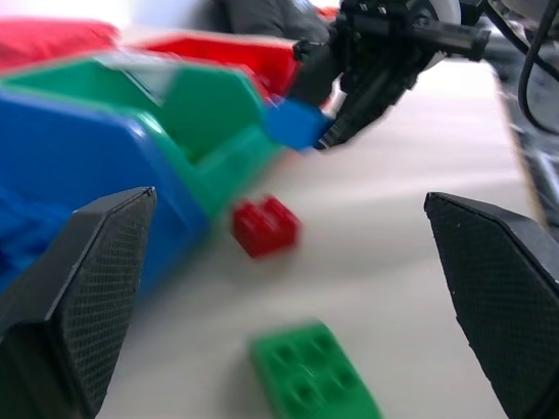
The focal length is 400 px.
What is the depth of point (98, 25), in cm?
60.1
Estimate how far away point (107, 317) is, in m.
0.071
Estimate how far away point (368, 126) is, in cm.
21.7
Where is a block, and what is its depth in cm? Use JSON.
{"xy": [310, 381], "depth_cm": 13.8}
